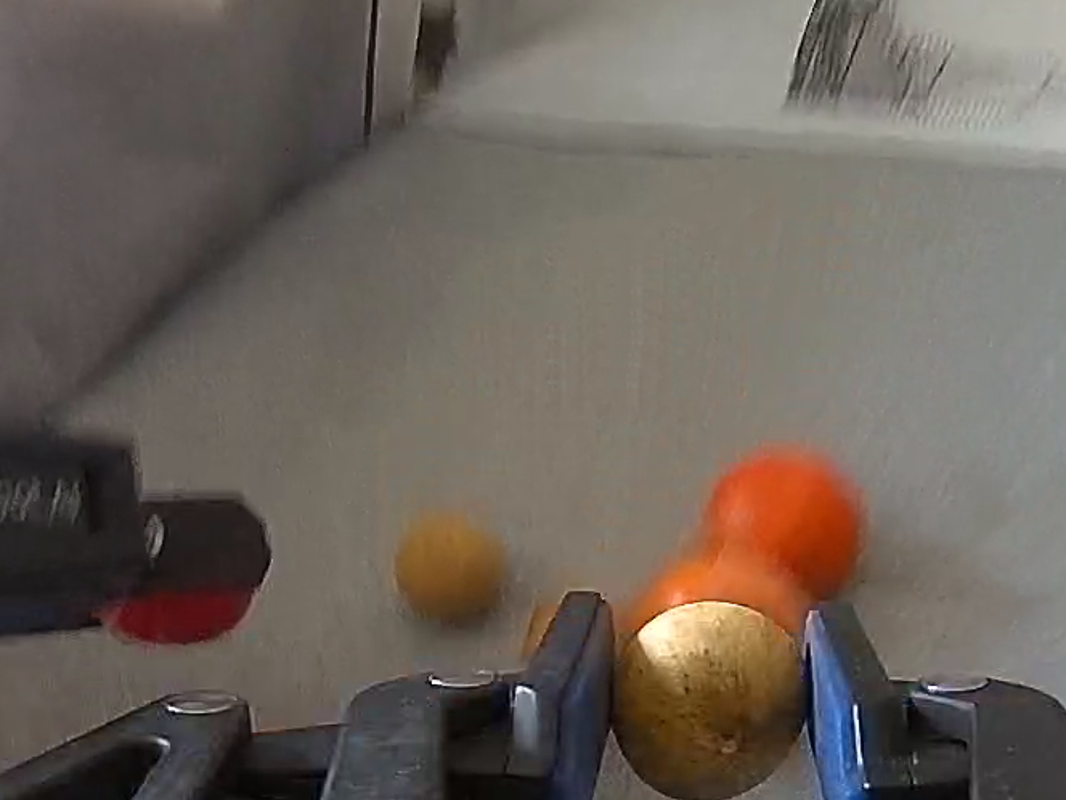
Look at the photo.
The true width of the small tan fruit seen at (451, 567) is 3cm.
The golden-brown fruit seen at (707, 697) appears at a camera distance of 12cm.
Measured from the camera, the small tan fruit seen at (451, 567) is 28cm away.
